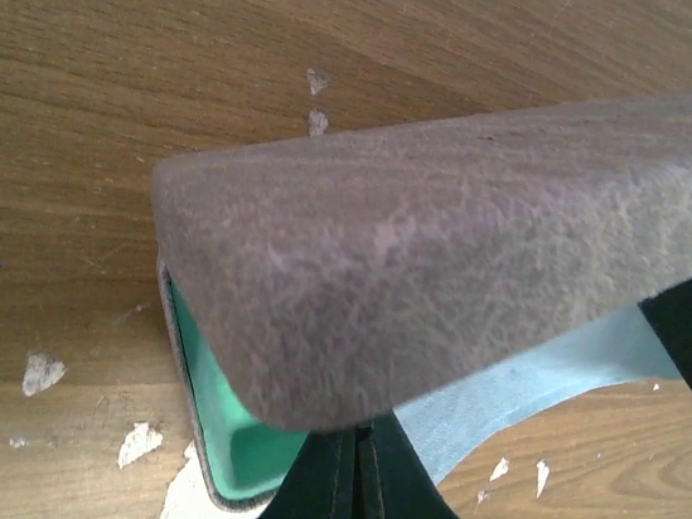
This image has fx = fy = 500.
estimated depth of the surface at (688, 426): 23.0 cm
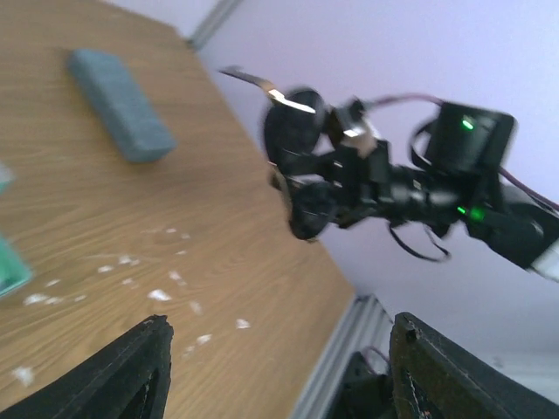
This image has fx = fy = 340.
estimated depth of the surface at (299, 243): 65.7 cm
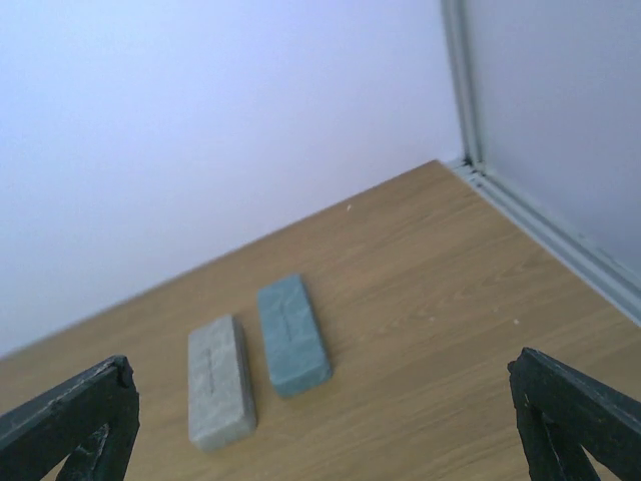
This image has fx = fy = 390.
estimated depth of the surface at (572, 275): 42.1 cm
